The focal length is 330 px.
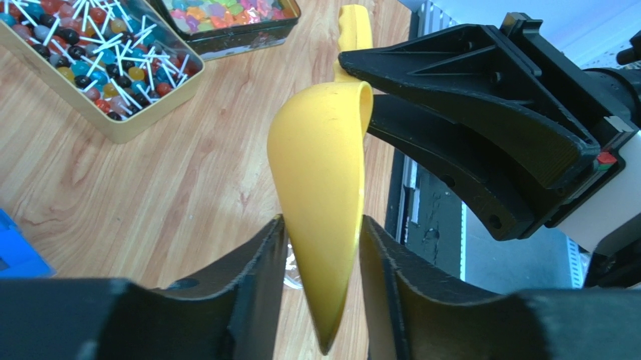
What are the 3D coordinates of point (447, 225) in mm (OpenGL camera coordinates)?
(200, -69, -528)

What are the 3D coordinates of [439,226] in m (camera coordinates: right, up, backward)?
(0.184, -0.069, -0.519)

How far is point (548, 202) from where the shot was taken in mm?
149

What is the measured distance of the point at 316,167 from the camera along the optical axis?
0.384ft

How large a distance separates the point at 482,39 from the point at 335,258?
143 millimetres

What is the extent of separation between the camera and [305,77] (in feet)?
1.546

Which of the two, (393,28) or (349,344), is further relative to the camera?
(393,28)

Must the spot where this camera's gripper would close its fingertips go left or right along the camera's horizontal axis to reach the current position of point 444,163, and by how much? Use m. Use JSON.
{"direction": "right", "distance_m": 0.066}

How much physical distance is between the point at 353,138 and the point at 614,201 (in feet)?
0.379

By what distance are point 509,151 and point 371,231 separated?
7.7 centimetres

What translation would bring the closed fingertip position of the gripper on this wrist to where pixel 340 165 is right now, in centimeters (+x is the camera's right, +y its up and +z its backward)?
(0.6, 2.5, 3.5)

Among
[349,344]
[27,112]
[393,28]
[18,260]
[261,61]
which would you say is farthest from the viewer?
[393,28]

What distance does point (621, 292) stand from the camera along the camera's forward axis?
3.4 cm

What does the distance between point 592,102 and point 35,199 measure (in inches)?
15.54

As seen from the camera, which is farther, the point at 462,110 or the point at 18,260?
the point at 18,260

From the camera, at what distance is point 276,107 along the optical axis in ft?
1.416

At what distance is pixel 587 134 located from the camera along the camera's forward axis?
0.409 feet

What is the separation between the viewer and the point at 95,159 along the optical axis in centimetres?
31.0

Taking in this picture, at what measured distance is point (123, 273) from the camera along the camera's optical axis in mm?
296

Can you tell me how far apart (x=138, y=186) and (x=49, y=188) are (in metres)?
0.070

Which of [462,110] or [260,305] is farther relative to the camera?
[462,110]

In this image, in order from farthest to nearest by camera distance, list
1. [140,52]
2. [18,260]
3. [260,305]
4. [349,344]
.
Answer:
[349,344]
[140,52]
[18,260]
[260,305]

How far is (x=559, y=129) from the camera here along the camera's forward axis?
12.5cm

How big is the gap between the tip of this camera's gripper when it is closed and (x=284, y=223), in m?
0.026

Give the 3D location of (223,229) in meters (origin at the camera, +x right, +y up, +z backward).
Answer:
(-0.110, -0.050, -0.354)

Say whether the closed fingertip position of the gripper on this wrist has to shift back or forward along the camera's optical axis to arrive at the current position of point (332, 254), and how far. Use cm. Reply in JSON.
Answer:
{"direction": "back", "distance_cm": 4.2}

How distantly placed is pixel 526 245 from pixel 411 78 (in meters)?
0.613
